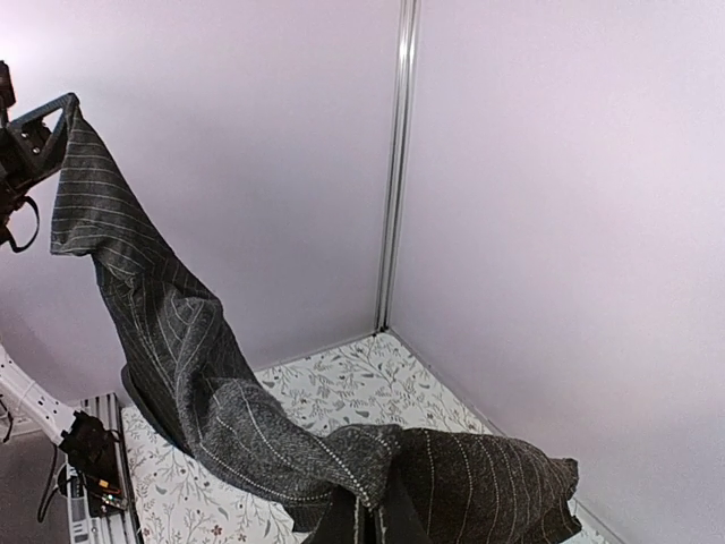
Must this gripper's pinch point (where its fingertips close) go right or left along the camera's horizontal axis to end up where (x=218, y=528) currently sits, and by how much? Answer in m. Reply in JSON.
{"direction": "left", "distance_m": 0.248}

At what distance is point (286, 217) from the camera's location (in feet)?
2.616

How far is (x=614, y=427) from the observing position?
0.509 metres

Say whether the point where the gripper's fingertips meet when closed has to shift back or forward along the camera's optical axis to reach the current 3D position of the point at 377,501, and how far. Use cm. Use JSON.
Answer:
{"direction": "back", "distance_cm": 2.5}

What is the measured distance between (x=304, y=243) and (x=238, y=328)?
0.813 feet

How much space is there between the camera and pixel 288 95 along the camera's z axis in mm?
677

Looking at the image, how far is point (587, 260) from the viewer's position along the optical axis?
0.524 meters

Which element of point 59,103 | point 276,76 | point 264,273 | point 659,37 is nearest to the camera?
point 59,103

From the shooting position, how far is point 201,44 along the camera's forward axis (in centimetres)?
54.3

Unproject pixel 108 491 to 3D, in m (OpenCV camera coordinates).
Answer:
(-0.461, 0.397, 0.508)

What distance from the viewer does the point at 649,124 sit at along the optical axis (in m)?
0.388

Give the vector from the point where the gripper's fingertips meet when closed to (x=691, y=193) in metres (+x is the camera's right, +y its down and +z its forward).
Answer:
(0.413, -0.149, 0.268)

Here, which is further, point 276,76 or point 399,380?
point 399,380

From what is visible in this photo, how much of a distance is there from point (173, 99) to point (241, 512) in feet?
2.362

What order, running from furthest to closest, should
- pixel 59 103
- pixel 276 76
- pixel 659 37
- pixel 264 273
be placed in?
pixel 264 273 > pixel 276 76 > pixel 659 37 > pixel 59 103

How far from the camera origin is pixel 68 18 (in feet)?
1.296

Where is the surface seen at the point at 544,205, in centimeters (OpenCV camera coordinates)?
(29.1, -10.4, 57.5)

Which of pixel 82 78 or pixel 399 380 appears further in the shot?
pixel 399 380

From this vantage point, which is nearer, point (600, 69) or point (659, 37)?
point (659, 37)

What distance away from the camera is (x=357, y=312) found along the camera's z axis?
1.040 meters

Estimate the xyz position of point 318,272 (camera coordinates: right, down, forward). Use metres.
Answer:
(-0.108, 0.006, 0.908)

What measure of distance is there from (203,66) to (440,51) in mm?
451

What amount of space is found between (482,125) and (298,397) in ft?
2.198

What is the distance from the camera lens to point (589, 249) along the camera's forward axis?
1.699 ft

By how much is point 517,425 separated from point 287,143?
0.733 m

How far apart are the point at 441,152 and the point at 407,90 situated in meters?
0.170

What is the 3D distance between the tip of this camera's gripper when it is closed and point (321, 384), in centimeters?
78.9
